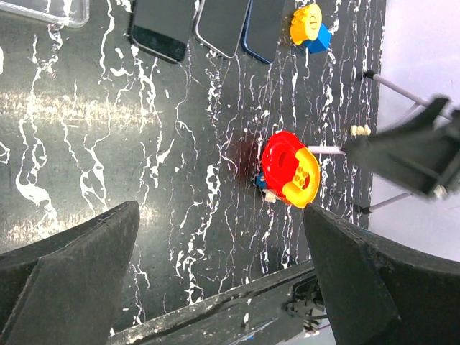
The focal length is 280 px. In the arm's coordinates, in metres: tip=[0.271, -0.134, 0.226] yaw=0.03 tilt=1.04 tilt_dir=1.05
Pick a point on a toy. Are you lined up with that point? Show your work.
Toy: pixel (305, 24)
Where the gripper would land if lowered straight down: (95, 183)
Gap right in the picture ≈ 0.323 m
Gap up in the picture ≈ 0.256 m
Picture right, in the arm's axes = (cos(yaw), sin(yaw)) = (cos(0.03), sin(0.03)) = (1.000, 0.030)
Picture up, in the arm's axes = (-sin(yaw), cos(yaw)) = (-0.030, 1.000)
Move = gap right × picture right + gap up × picture up = 0.323 × (1.000, 0.030) + 0.256 × (-0.030, 1.000) = (0.315, 0.266) m
Goal = tip + move = (0.271, -0.134) + (0.315, 0.266) = (0.586, 0.132) m
Length of the move = √(0.315² + 0.266²) = 0.412 m
Lined up (within 0.02 m)? 0.412 ≥ 0.02, so no
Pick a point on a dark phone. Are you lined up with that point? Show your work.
Dark phone: pixel (264, 21)
Where the gripper would land if lowered straight down: (95, 183)
Gap right in the picture ≈ 0.245 m
Gap up in the picture ≈ 0.246 m
Picture right, in the arm's axes = (cos(yaw), sin(yaw)) = (cos(0.03), sin(0.03)) = (1.000, 0.030)
Picture up, in the arm's axes = (-sin(yaw), cos(yaw)) = (-0.030, 1.000)
Move = gap right × picture right + gap up × picture up = 0.245 × (1.000, 0.030) + 0.246 × (-0.030, 1.000) = (0.238, 0.253) m
Goal = tip + move = (0.271, -0.134) + (0.238, 0.253) = (0.509, 0.119) m
Length of the move = √(0.238² + 0.253²) = 0.347 m
Lined up (within 0.02 m)? 0.347 ≥ 0.02, so no
